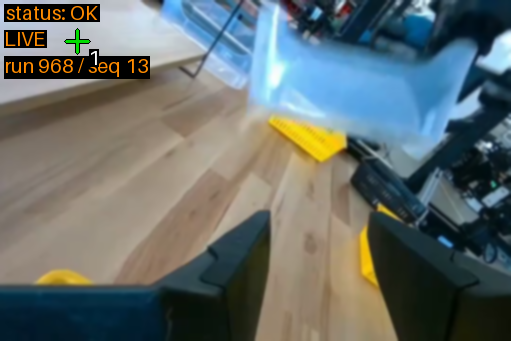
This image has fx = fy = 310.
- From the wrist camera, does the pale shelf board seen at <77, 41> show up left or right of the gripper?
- left
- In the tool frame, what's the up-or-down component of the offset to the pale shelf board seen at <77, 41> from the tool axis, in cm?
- up: 7.4 centimeters
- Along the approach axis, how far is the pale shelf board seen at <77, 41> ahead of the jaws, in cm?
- 21.8 centimeters
